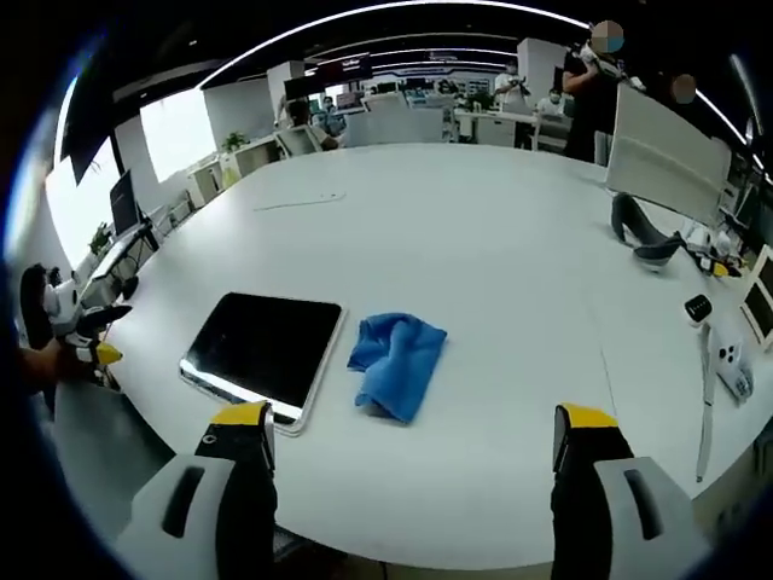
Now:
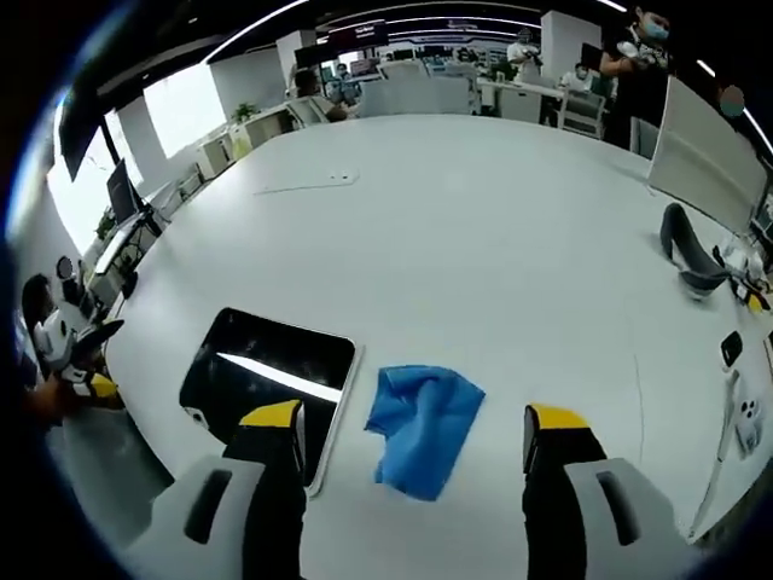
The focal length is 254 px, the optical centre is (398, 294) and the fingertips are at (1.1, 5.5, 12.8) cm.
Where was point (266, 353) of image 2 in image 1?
[263, 323]
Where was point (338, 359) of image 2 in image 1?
[326, 320]
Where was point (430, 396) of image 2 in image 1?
[401, 333]
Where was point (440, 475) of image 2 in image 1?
[414, 399]
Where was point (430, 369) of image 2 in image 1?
[401, 314]
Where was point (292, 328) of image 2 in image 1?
[290, 300]
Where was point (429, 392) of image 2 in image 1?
[400, 330]
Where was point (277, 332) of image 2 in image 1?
[275, 306]
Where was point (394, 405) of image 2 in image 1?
[372, 345]
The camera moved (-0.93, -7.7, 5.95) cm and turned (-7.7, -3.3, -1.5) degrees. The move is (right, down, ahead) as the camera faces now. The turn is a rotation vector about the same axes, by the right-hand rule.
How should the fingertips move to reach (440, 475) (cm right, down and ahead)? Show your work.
In image 1: (414, 399)
Lens distortion: too large to triangulate
Estimated depth ≈ 16.1 cm
Right of the camera ≈ 3.2 cm
Down from the camera ≈ 14.3 cm
From the fingertips = (right, down, depth) - fingertips = (3.2, 14.3, 16.1) - (1.1, 5.5, 12.8) = (2.1, 8.8, 3.3) cm
Is that point where the fingertips would close? no
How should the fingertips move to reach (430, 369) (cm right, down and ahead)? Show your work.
In image 1: (401, 314)
Lens distortion: small
Without the rotation = (401, 314) rotated by (7.7, 3.3, 1.5) degrees = (416, 280)
Shift in y = 280 - 369 = -89 px
Pixels from centre = 280 - 294 = -14 px
Depth = (focal length × move down - pixels from centre × move ahead) / shift = (254 × (-7.7) - (-14) × 5.95) / (-89) = (-1955.8 - (-83.3)) / (-89) = -1872.5 / (-89) = 21.0 cm
Right of the camera ≈ 2.7 cm
Down from the camera ≈ 6.4 cm
From the fingertips = (right, down, depth) - fingertips = (2.7, 6.4, 21.0) - (1.1, 5.5, 12.8) = (1.6, 0.9, 8.2) cm
Is that point where the fingertips would close? no
